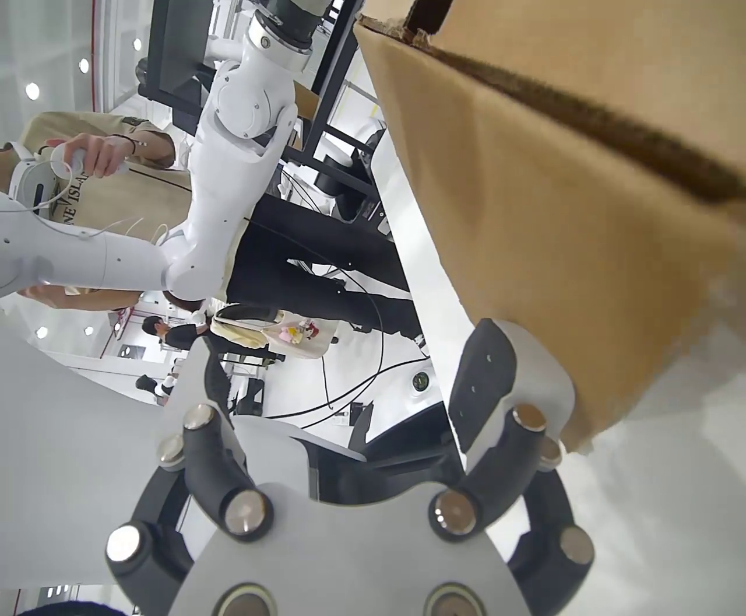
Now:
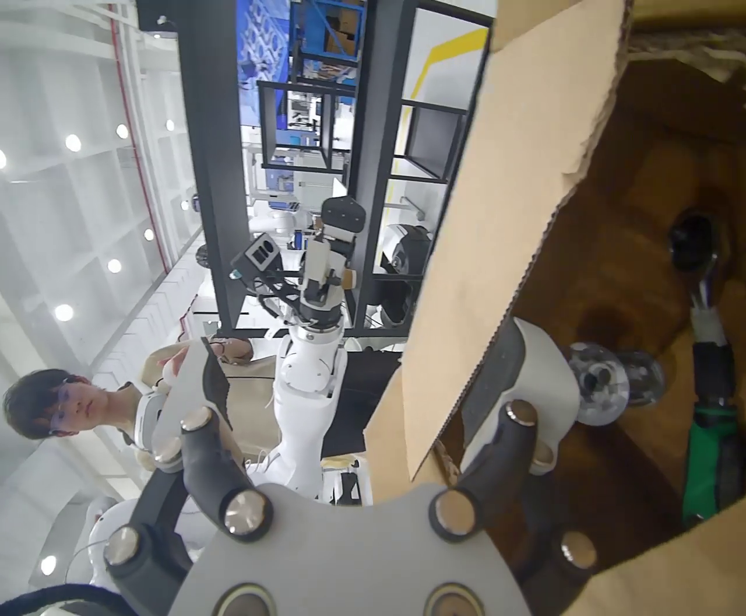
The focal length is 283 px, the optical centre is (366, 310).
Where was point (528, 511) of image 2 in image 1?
on the gripper
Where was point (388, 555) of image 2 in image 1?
on the gripper
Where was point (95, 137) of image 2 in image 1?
out of view
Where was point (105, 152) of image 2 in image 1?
out of view
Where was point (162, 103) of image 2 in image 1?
out of view
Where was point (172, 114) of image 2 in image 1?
out of view
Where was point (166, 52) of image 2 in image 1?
out of view
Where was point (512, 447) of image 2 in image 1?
on the gripper
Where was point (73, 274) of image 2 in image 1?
out of view
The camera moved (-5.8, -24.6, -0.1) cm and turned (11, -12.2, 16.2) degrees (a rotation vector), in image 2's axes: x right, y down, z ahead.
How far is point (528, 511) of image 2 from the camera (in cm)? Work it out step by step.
Same point in image 1: it moves with the camera, so can't triangulate
Depth ≈ 7.1 cm
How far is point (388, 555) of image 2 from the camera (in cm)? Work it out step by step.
Same point in image 1: it moves with the camera, so can't triangulate
Depth ≈ 5.2 cm
